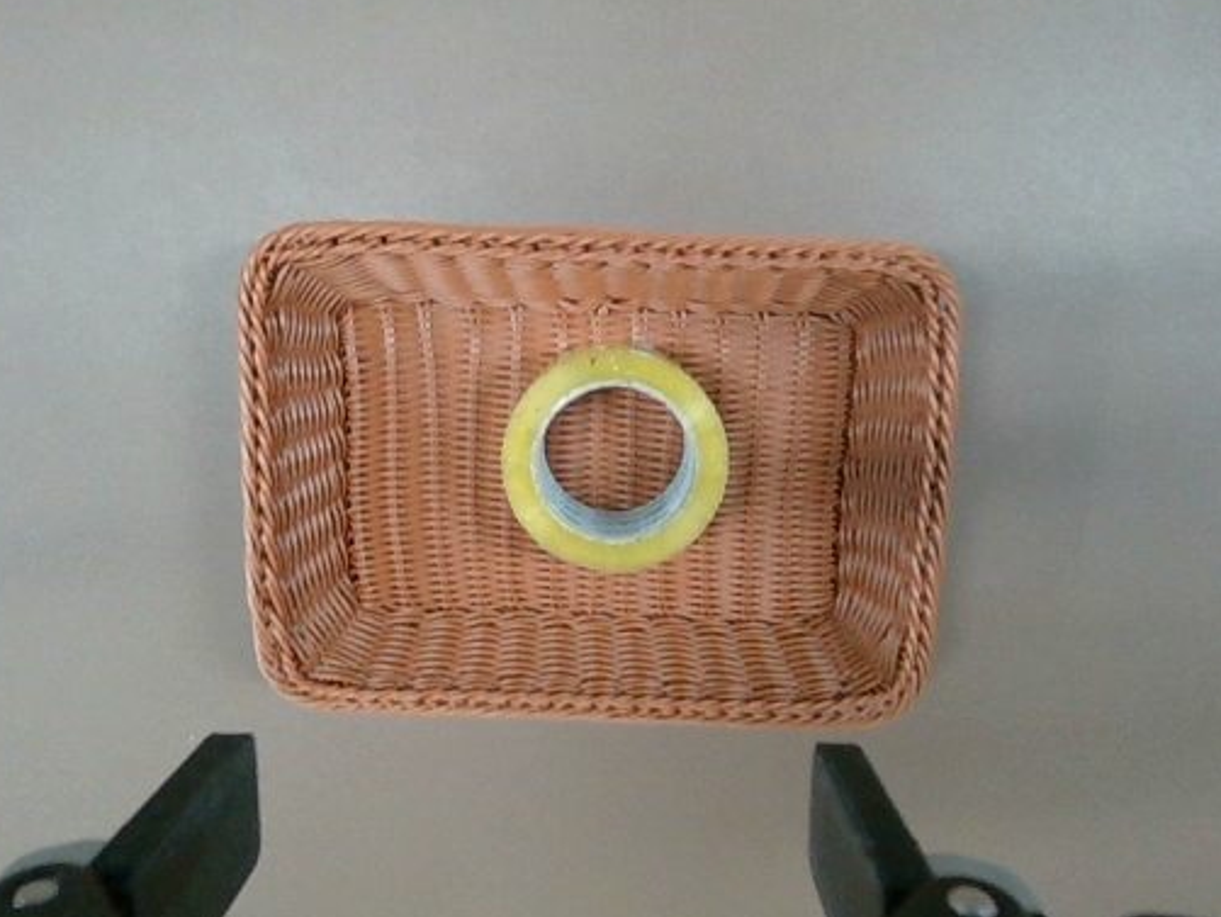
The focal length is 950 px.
### Which is narrower when measured in real life, the tape at (597, 538) or the brown wicker basket at (397, 341)?
tape

### which way does the tape at (597, 538) need to move to get to the brown wicker basket at (397, 341)? left or right?
left

### Is the tape at (597, 538) down or up from the brown wicker basket at (397, 341), going by the image?
down

